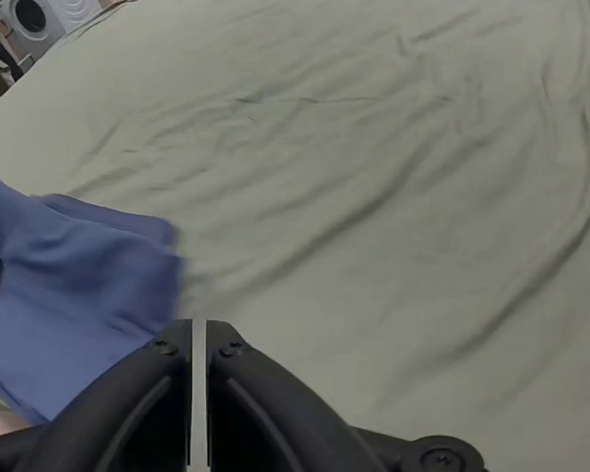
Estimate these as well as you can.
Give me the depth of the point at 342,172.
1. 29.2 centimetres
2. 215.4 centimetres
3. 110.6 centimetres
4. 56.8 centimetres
1
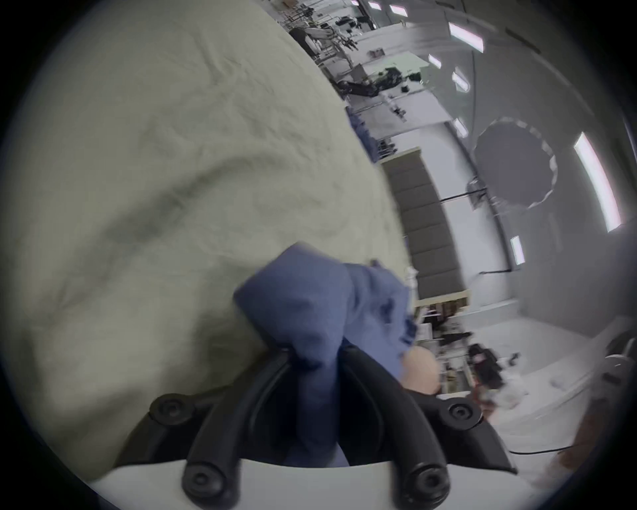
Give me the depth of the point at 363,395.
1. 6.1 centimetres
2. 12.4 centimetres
1
